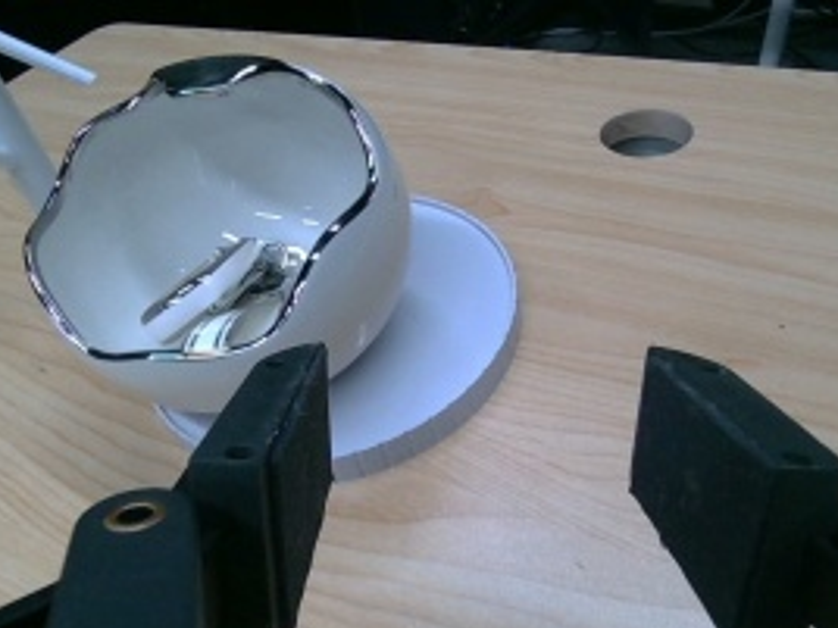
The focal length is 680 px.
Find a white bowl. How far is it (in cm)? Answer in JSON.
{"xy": [226, 210], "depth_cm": 30.0}
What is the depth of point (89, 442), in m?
0.293
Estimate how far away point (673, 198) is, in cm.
33.7
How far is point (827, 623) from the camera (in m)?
0.071
